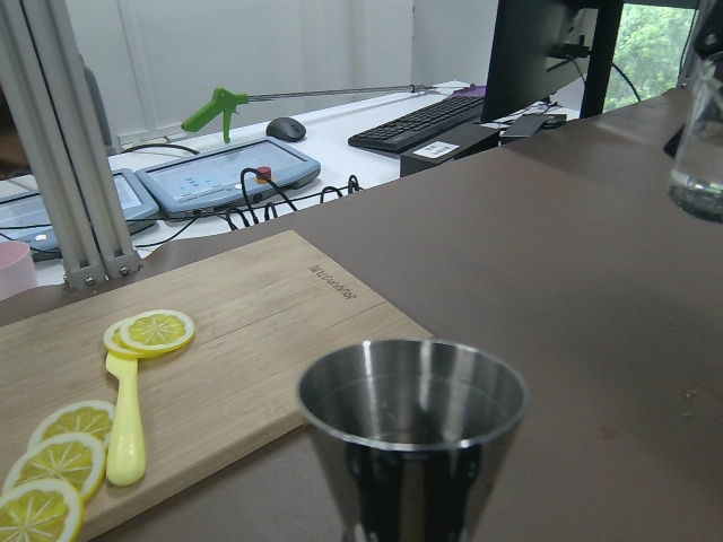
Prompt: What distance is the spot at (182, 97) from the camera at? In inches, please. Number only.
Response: 94.7

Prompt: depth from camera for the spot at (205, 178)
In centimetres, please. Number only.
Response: 96.1

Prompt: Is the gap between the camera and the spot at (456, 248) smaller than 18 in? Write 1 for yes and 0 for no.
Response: 0

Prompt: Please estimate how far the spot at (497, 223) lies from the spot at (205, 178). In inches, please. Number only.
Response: 22.4

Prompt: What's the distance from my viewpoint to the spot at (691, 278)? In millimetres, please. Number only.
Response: 525

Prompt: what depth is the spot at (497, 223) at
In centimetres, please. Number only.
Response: 63.4

